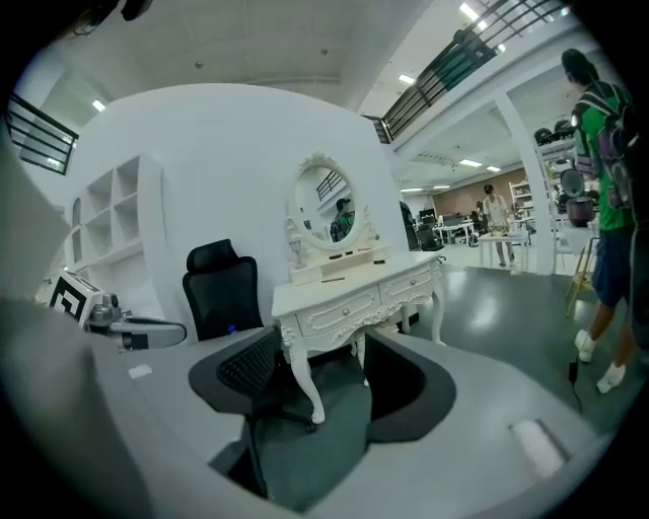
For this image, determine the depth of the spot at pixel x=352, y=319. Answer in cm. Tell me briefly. The z-distance from the camera to the spot at pixel x=352, y=319 is 65 cm.
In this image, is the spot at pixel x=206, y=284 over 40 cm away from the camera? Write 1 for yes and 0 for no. 1
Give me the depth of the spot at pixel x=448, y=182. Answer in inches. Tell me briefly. In camera coordinates, the spot at pixel x=448, y=182 has a depth of 153 in.
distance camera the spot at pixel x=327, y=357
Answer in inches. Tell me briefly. The spot at pixel x=327, y=357 sits 45 in from the camera.
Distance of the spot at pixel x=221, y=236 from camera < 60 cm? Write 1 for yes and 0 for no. 0
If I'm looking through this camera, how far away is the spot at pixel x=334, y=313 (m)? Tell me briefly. Along the camera's viewing axis, the spot at pixel x=334, y=313 is 0.61 m out.
